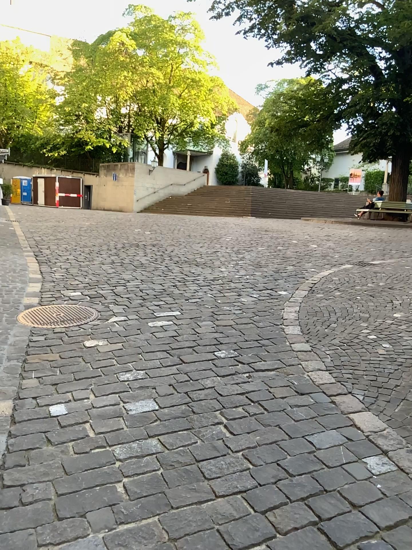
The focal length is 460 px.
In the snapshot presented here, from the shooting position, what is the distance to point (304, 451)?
2.38 m

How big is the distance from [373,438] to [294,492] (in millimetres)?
715

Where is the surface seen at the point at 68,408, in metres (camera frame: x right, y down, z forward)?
(-0.79, 0.80, 2.63)

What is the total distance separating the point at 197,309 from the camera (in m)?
4.79

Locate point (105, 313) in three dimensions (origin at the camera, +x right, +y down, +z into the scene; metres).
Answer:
(-0.97, 0.44, 4.46)

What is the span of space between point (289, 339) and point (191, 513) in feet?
7.71

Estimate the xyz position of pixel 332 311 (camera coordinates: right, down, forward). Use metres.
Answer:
(1.34, 0.45, 4.83)

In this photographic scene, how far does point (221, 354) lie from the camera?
11.9 feet

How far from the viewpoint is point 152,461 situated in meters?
2.19

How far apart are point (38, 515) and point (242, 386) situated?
1.58 meters

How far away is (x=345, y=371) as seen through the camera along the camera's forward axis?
336 centimetres

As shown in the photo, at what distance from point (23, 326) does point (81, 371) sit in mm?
1105

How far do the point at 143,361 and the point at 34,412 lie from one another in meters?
0.98

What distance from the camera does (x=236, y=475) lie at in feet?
7.02

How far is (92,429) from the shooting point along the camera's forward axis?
243 cm

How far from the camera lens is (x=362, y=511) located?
1973mm

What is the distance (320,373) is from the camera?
131 inches

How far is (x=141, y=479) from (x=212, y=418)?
66cm
